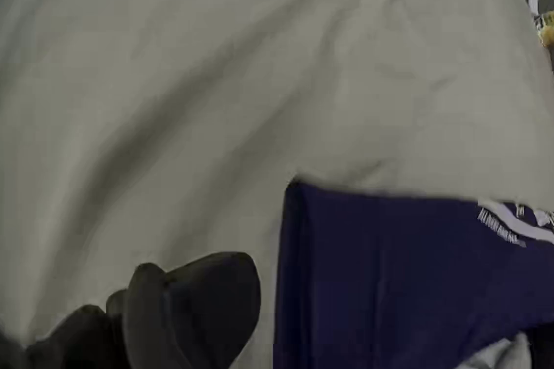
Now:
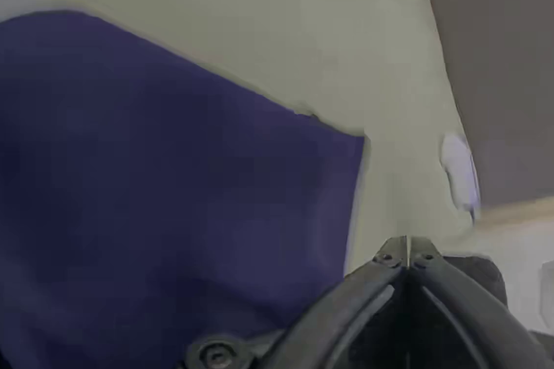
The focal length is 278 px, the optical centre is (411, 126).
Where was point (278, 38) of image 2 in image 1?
[513, 157]
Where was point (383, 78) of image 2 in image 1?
[543, 174]
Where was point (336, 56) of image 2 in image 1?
[529, 163]
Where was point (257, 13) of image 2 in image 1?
[506, 142]
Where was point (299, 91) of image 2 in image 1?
[520, 189]
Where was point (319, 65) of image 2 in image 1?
[525, 171]
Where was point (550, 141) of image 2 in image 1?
out of view
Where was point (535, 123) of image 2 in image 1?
out of view
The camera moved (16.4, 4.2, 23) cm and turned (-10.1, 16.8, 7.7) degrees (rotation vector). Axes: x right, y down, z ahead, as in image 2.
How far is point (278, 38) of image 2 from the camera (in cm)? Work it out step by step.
Match in image 1: (513, 157)
Lens distortion: too large to triangulate
Depth ≈ 24.1 cm
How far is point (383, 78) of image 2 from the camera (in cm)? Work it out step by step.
Match in image 1: (543, 174)
Lens distortion: too large to triangulate
Depth ≈ 41.3 cm
